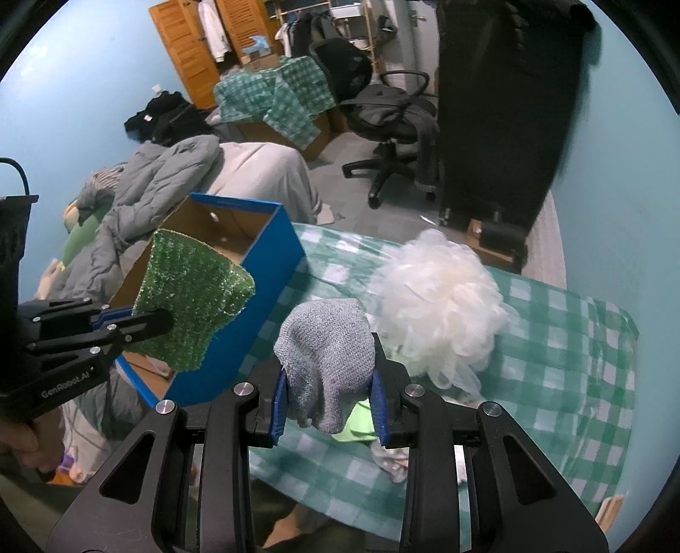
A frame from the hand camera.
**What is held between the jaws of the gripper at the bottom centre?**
A grey cloth

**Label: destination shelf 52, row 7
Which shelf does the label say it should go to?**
Shelf 52

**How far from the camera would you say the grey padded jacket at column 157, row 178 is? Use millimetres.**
936

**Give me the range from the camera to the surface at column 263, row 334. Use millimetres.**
362

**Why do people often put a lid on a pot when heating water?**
The lid keeps heat in, so the water boils faster.

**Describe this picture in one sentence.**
Two black grippers hold a grey cloth and a green textured piece over a checked tablecloth, near an open blue box and a fluffy white pouf.

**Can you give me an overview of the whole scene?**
This is a room with light blue walls, where a table covered in a green and white checked cloth holds an open box and a white mesh pouf. Two black grippers reach in from the left and bottom, each holding a piece of material. Behind the table are a bed with grey bedding, a black office chair and some hanging clothes.

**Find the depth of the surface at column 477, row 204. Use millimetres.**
1006

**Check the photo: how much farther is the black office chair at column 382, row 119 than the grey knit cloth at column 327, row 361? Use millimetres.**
890

